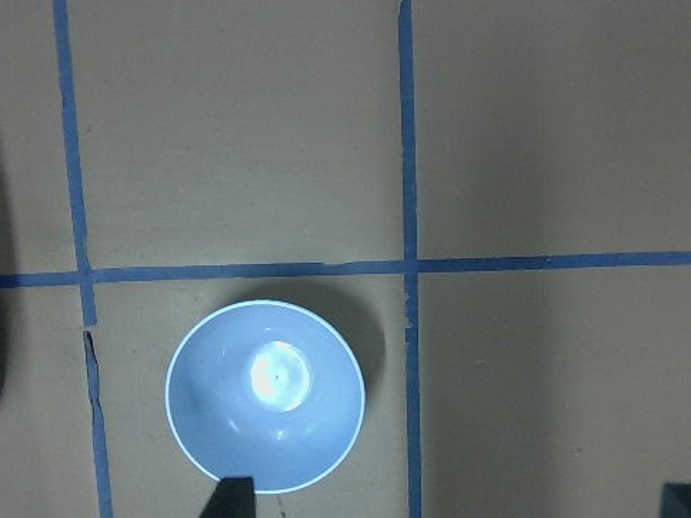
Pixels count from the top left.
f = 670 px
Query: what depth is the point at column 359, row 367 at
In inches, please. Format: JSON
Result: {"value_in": 19.9}
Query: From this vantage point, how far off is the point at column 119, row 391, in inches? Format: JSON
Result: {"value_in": 20.5}
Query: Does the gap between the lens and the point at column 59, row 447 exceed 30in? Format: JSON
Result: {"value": false}
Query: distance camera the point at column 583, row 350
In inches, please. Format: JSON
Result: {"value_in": 19.3}
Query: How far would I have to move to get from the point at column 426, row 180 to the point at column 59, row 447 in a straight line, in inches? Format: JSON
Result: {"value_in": 13.8}
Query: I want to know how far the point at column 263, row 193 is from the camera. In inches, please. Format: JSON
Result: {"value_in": 19.3}
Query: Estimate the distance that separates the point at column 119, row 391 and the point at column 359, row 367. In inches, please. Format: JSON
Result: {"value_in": 7.3}
